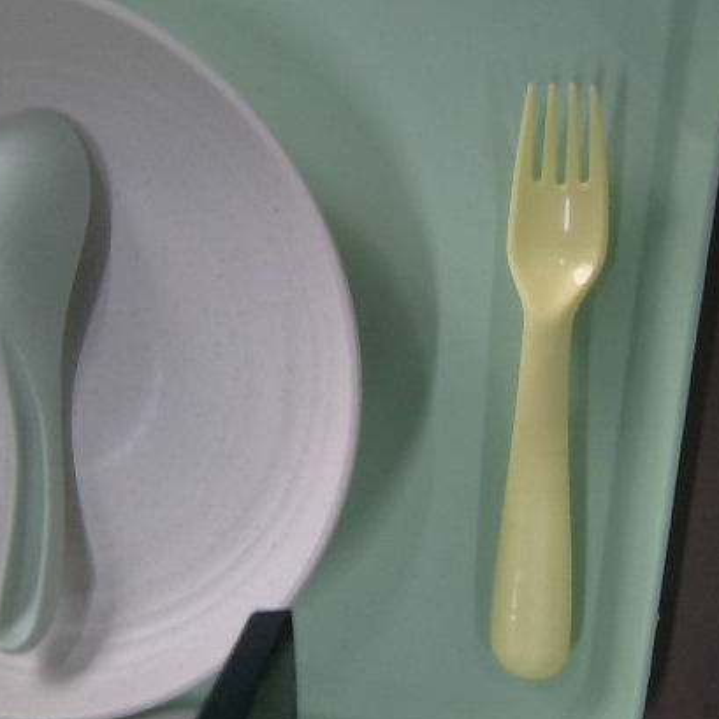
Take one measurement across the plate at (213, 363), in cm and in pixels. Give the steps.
Real span ≈ 18.3 cm
Opposite edges: (123, 9), (123, 712)
Span in the image = 712 - 9 = 703 px
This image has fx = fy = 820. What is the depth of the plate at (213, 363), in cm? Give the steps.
Distance from the camera = focal length × real span / span in the image = 820 × 18.3 / 703 = 21.3 cm
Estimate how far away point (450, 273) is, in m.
0.219
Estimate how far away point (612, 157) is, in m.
0.209
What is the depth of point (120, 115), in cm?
21.6
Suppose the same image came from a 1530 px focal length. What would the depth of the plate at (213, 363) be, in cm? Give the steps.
Distance from the camera = focal length × real span / span in the image = 1530 × 18.3 / 703 = 39.8 cm
